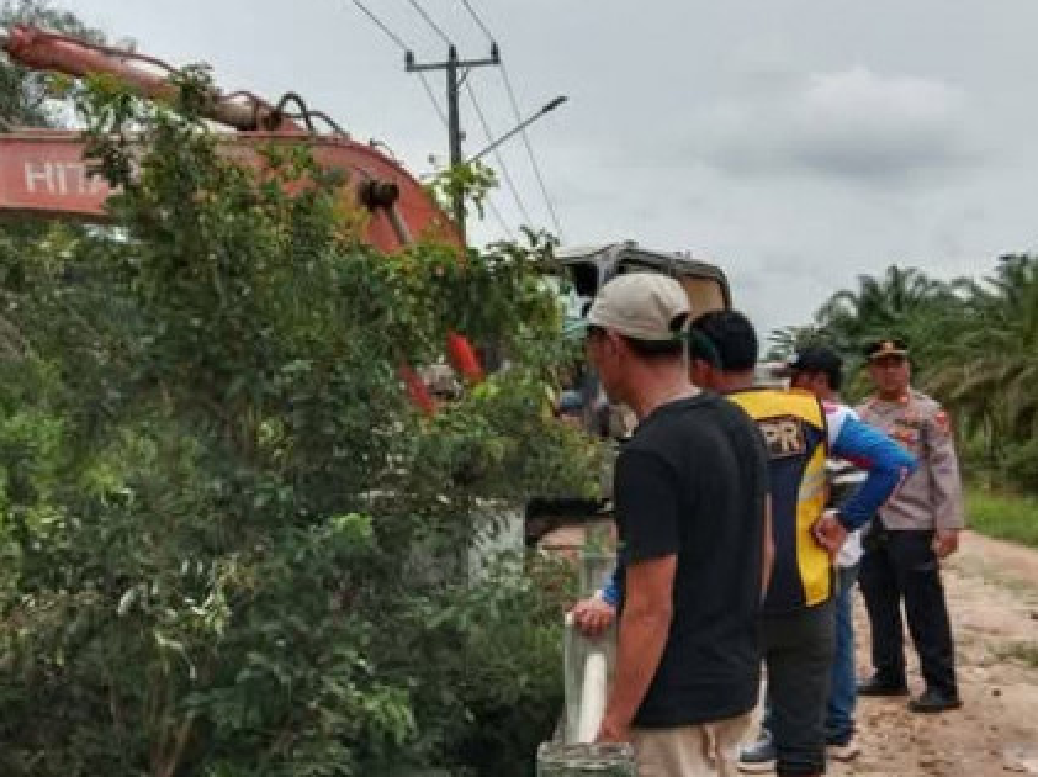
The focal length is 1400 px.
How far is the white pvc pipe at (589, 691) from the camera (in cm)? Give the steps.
Edge pixels: (598, 650), (587, 744)
Physical span: about 21.3 cm
Apparent span = sqrt((598 - 587)^2 + (744 - 650)^2) = 95 px
Depth = focal length * physical span / apparent span = 1400 * 21.3 / 95 = 313.9 cm
